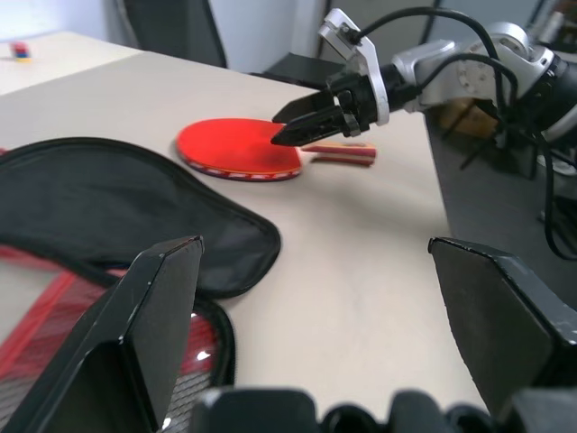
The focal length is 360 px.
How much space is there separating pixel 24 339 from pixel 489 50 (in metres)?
0.392

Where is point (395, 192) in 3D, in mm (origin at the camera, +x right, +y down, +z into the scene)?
(128, -32, 426)

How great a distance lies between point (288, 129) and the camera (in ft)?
1.180

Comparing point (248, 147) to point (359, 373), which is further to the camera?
point (248, 147)

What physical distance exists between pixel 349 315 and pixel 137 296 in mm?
222

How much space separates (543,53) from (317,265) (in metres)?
0.265

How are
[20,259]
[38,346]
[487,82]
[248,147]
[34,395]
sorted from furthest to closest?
[248,147] → [487,82] → [20,259] → [38,346] → [34,395]

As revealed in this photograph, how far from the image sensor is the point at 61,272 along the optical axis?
236 millimetres

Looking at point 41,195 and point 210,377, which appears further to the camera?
point 41,195

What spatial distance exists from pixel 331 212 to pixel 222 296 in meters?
0.165

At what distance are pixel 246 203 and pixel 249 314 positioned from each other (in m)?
0.138

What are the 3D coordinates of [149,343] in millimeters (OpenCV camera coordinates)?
(-25, 22, 64)

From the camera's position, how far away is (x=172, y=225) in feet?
0.997

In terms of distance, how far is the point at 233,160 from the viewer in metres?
0.412

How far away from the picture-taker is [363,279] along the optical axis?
301 mm

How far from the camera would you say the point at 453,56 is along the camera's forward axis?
309 mm

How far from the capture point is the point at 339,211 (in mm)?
374

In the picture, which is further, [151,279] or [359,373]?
[359,373]

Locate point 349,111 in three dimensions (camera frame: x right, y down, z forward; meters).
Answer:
(0.058, -0.103, 0.340)

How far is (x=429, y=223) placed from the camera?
0.385 m

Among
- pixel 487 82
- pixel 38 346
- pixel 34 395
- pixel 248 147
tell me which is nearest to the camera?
pixel 34 395

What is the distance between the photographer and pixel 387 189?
0.429 metres

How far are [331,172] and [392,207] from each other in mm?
88
